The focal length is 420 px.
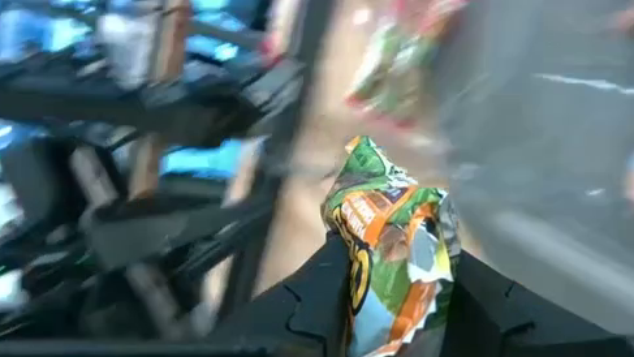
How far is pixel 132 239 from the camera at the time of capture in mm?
201

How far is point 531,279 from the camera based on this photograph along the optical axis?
266mm

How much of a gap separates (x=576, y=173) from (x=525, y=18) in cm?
12.2

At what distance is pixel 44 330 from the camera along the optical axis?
0.186 metres

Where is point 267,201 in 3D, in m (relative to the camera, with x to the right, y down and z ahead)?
(-0.069, 0.033, 0.613)

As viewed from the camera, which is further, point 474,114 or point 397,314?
point 474,114

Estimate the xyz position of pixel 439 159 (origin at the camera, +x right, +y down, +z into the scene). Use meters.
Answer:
(0.104, -0.016, 0.350)

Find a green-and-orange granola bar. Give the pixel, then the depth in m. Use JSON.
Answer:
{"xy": [388, 241], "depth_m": 0.081}

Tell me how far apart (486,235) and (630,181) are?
10.3 centimetres

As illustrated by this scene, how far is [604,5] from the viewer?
0.247 metres

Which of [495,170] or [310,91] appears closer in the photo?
[495,170]

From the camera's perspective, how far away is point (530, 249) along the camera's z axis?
270mm

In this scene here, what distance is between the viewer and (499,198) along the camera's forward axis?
0.968ft

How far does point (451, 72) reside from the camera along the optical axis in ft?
1.150

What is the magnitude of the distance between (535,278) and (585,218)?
0.166ft

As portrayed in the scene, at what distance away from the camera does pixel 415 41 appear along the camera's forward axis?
0.354 m

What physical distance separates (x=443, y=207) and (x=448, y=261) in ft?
0.039

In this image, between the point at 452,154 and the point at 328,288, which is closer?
the point at 328,288
